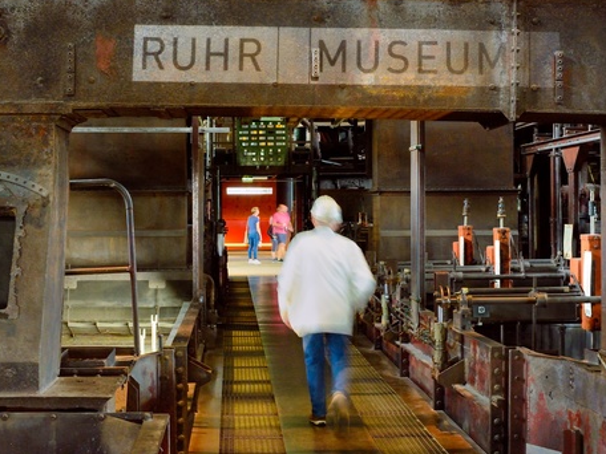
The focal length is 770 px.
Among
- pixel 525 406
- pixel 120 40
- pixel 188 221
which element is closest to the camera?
pixel 120 40

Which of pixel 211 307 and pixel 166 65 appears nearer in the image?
pixel 166 65

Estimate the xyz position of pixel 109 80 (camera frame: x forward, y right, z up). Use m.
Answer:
(4.66, -1.17, 0.89)

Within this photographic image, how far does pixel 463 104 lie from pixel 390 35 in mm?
628

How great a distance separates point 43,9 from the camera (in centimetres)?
459

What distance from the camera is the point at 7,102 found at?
4.55 meters

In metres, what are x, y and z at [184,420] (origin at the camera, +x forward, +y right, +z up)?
(6.15, -0.95, -1.54)

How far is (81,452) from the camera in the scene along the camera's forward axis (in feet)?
13.3

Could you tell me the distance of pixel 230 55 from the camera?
475 cm

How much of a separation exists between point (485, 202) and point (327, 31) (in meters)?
9.67

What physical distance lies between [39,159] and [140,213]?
747 centimetres

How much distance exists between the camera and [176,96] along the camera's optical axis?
4.74 meters

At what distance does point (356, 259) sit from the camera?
18.8 feet

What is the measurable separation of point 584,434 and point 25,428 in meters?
3.66

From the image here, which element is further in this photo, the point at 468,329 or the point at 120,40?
the point at 468,329

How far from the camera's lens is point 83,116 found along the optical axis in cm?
480

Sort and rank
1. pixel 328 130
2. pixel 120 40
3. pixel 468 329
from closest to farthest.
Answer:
pixel 120 40 → pixel 468 329 → pixel 328 130

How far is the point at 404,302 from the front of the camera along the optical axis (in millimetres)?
9966

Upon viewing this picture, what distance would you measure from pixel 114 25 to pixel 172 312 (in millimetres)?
7721

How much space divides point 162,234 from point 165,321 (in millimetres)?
1378

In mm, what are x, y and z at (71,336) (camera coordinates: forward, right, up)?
(11592, -3505, -1657)

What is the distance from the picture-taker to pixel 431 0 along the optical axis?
4.84m

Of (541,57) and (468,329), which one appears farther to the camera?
(468,329)
